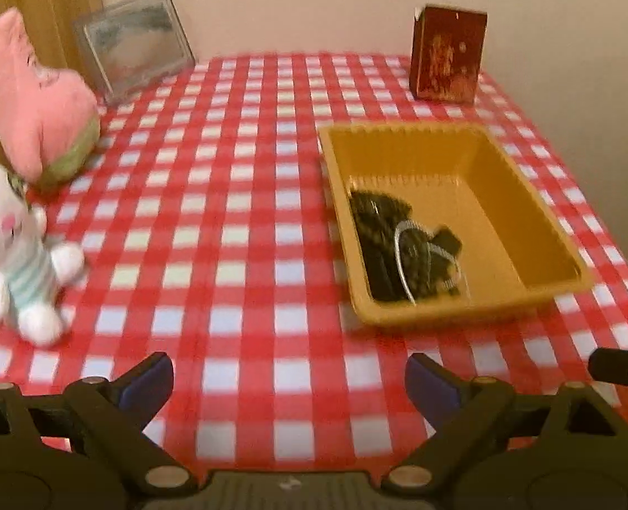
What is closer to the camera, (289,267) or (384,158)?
(289,267)

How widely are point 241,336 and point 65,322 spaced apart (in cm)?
17.0

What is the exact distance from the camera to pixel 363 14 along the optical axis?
73.3 cm

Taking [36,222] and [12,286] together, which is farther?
[36,222]

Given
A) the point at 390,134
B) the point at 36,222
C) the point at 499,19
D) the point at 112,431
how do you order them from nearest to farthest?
the point at 112,431 < the point at 36,222 < the point at 390,134 < the point at 499,19

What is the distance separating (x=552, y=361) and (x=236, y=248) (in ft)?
1.039

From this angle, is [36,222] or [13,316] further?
[36,222]

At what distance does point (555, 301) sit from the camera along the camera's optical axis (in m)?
0.358

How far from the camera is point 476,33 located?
54.1cm

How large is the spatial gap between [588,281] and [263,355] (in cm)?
27.7

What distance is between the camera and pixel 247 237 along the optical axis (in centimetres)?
41.8

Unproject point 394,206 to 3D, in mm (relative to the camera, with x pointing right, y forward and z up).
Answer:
(76, 385, 45)

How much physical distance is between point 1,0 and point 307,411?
63.0 cm

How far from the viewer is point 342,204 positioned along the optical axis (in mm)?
355

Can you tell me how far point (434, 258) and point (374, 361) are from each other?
101 mm

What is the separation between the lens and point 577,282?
29.2 centimetres

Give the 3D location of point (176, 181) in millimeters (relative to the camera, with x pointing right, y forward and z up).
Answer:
(-167, 484, 91)

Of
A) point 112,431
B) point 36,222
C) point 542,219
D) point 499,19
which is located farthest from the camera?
point 499,19

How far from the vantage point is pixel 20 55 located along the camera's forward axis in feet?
1.224

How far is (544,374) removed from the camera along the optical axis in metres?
0.303

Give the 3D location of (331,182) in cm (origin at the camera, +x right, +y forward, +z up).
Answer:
(1.7, 37.8, 6.6)

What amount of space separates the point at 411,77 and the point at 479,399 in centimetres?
66.1

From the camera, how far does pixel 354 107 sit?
0.618m
